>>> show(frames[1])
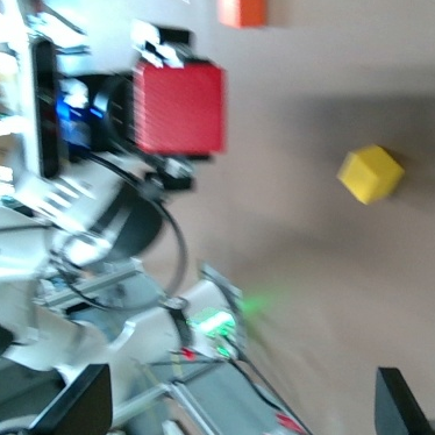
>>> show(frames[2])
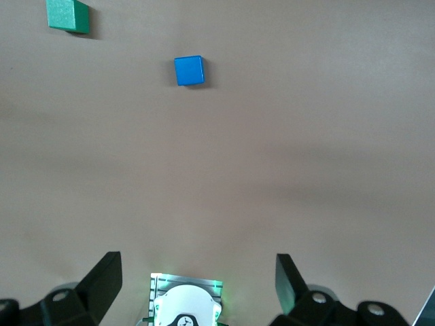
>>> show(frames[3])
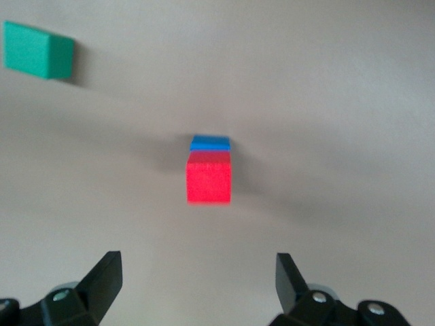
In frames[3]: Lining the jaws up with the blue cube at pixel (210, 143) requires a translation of 0.1cm right and 6.6cm up.
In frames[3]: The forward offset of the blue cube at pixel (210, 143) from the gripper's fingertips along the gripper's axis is 18.0cm.
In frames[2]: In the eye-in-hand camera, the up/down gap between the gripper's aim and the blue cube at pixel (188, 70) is 19.4cm up.
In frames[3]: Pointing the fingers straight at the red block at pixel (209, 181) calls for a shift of 0.1cm right and 2.6cm up.
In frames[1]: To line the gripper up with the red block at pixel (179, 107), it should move 4.6cm left and 11.0cm up.
